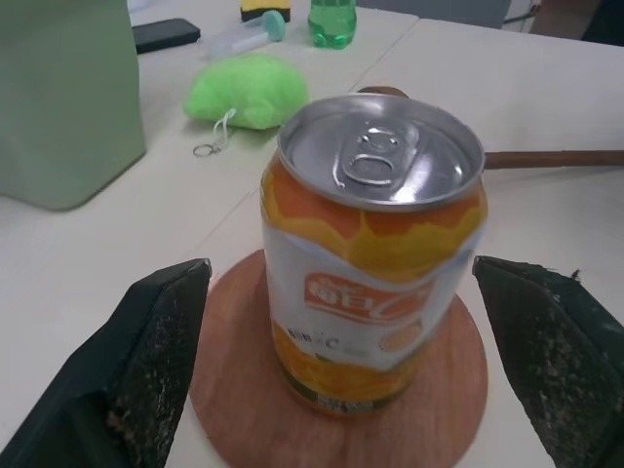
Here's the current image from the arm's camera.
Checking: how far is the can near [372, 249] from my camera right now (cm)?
The camera is 9.2 centimeters from the can near [372, 249].

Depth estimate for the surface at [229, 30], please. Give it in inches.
I'd say 19.0 inches.

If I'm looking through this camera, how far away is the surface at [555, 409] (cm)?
Approximately 7.0 centimeters.

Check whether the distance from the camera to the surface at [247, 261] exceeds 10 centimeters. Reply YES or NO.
YES

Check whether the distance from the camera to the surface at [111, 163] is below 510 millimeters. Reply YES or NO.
YES

